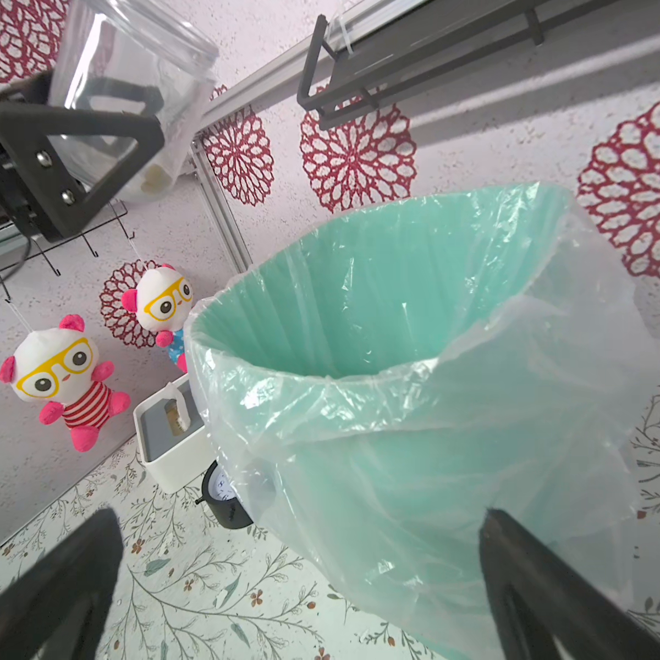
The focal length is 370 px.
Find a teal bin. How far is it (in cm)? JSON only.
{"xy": [424, 365], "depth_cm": 12.6}
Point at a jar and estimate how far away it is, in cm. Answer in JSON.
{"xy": [135, 60], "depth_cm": 20.1}
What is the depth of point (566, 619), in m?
0.067
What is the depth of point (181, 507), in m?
0.493
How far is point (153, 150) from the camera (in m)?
0.218
